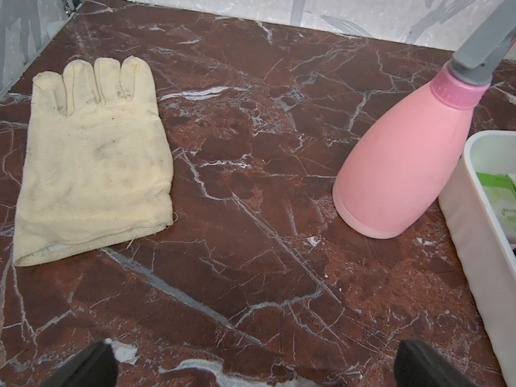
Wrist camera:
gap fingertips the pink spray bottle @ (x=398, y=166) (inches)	7.2
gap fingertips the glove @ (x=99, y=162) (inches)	10.6
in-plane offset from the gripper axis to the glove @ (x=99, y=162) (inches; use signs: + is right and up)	(-6.2, -1.1)
